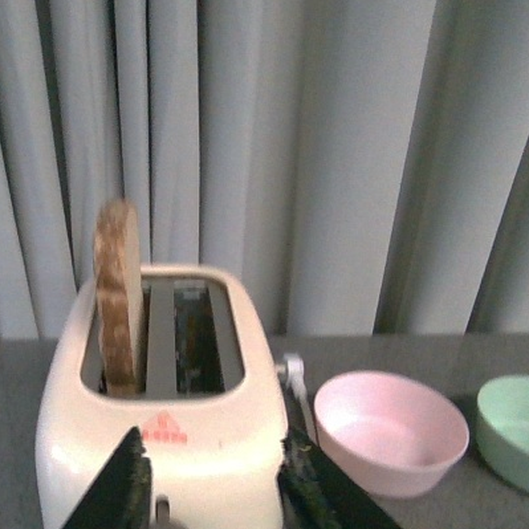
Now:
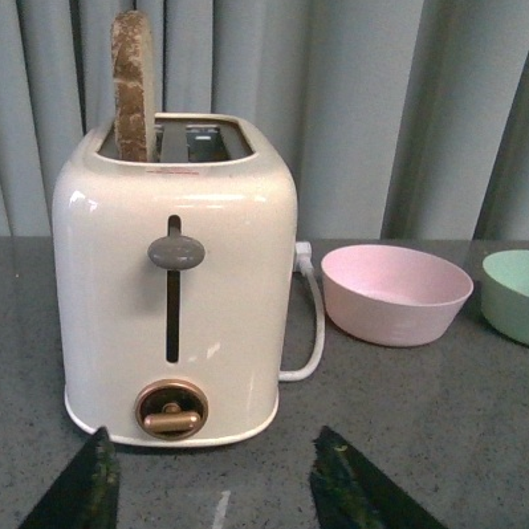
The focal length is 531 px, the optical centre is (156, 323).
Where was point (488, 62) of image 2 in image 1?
[479, 175]
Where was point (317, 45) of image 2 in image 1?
[307, 155]
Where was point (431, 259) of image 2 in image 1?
[427, 395]
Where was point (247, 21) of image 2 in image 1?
[235, 142]
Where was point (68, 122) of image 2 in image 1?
[53, 234]
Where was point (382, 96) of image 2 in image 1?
[374, 206]
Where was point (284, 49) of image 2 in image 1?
[273, 159]
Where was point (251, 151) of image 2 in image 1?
[241, 365]
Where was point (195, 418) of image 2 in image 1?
out of view
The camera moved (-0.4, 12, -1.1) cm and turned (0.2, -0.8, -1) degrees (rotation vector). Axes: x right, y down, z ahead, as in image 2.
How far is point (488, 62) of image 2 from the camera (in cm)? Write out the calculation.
Same point in image 1: (479, 175)
Lens distortion: small
Without the rotation = (479, 175) rotated by (-0.2, 0.8, 1) degrees = (491, 181)
Shift in y = 181 - 62 = 119 px
Pixels from centre = 181 - 323 = -142 px
Depth = (focal length * move down - pixels from centre * move ahead) / shift = (531 * 12 - (-142) * (-1.1)) / 119 = (6372 - 156.2) / 119 = 6215.8 / 119 = 52.2 cm
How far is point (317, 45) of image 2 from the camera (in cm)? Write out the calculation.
Same point in image 1: (307, 155)
Lens distortion: small
Without the rotation = (307, 155) rotated by (-0.2, 0.8, 1) degrees = (318, 159)
Shift in y = 159 - 45 = 114 px
Pixels from centre = 159 - 323 = -164 px
Depth = (focal length * move down - pixels from centre * move ahead) / shift = (531 * 12 - (-164) * (-1.1)) / 114 = (6372 - 180.4) / 114 = 6191.6 / 114 = 54.3 cm
